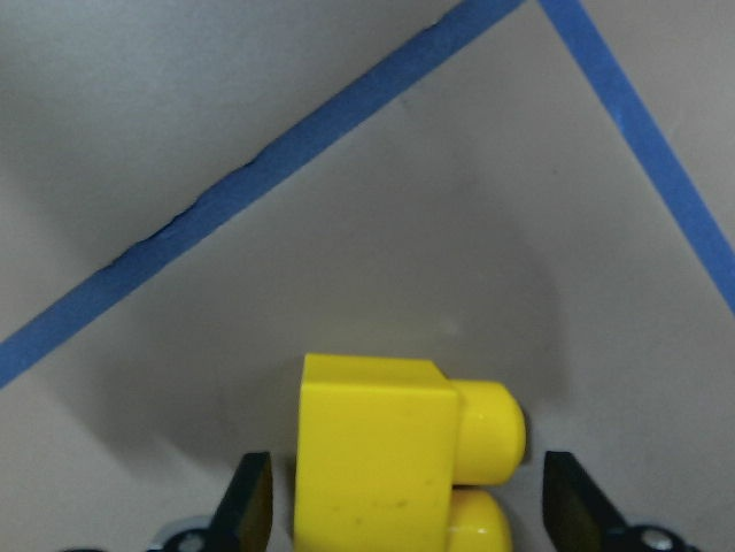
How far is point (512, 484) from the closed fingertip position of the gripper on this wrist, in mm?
32

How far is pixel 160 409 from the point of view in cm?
15.2

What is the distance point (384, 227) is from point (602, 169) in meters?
0.07

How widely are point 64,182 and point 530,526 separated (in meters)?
0.17

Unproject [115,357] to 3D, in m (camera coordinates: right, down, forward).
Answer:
(-0.072, 0.022, 0.149)

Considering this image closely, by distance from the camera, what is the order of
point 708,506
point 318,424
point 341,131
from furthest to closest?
point 708,506 → point 341,131 → point 318,424

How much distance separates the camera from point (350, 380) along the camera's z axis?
131 mm

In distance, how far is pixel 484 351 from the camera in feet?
0.52

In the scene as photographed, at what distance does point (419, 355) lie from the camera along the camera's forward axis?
15.6 cm

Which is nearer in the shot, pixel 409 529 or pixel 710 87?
pixel 409 529

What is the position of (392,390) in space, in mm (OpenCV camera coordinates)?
(5, 27, 127)

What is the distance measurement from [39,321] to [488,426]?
124mm

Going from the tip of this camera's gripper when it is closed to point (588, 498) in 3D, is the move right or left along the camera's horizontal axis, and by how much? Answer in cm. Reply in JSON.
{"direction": "right", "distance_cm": 3.9}

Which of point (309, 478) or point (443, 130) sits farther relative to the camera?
point (443, 130)

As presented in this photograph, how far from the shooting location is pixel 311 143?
14.8 cm

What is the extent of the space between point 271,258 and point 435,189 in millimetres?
51

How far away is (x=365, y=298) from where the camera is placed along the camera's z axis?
15.4 centimetres

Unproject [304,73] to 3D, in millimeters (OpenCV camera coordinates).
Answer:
(-18, -56, 147)

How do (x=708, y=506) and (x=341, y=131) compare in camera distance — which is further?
(x=708, y=506)

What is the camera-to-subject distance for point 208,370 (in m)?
0.15

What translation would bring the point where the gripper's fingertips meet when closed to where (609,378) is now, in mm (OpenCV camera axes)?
(60, -27, 2)

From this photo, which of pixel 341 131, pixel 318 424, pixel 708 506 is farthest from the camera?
pixel 708 506

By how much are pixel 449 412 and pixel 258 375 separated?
2.24 inches

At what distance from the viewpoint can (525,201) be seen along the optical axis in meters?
0.15

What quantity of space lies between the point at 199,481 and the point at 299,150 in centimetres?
9.9

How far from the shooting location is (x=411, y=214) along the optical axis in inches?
6.00
